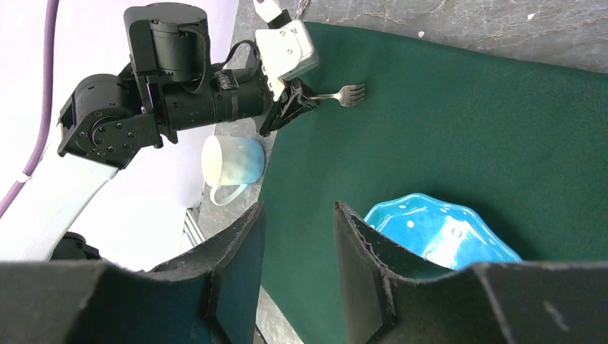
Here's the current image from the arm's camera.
[request] How far are the spot at pixel (439, 107) and the spot at pixel (36, 201) from each other? Give it in inches.
[reply] It comes to 16.0in.
[request] How far are the spot at pixel (305, 319) and the spot at pixel (448, 85) from each other? Give it in inches.
[reply] It comes to 15.0in.
[request] How far are the spot at pixel (492, 164) and the spot at pixel (601, 185) from each other? Give it in inches.
[reply] It comes to 2.8in.
